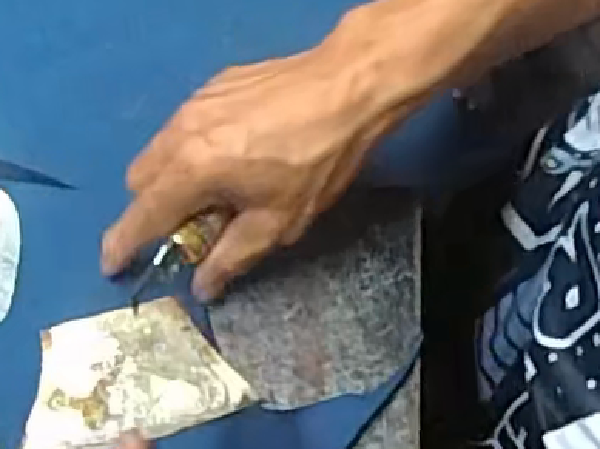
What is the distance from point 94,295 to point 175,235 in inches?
2.48

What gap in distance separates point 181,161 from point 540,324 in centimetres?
17.2

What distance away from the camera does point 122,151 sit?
49.5 cm

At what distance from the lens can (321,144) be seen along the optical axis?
1.305 feet

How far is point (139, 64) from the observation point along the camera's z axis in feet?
1.734

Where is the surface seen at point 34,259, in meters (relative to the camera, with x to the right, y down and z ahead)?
(-0.134, 0.018, 0.466)

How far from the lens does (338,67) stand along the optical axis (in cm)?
40.4

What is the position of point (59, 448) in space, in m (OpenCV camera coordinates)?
(-0.113, 0.105, 0.428)

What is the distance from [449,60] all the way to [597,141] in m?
0.191

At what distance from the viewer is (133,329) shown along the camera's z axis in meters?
0.453

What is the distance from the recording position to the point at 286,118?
0.402 m

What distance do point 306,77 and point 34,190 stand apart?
0.536 feet

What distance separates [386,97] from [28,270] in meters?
0.201

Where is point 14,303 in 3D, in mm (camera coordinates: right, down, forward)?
(-142, 39, 457)

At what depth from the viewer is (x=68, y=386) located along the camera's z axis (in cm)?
44.0

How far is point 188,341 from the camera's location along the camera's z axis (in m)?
0.454

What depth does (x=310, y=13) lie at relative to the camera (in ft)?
1.774

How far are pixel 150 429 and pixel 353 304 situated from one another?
11.7cm
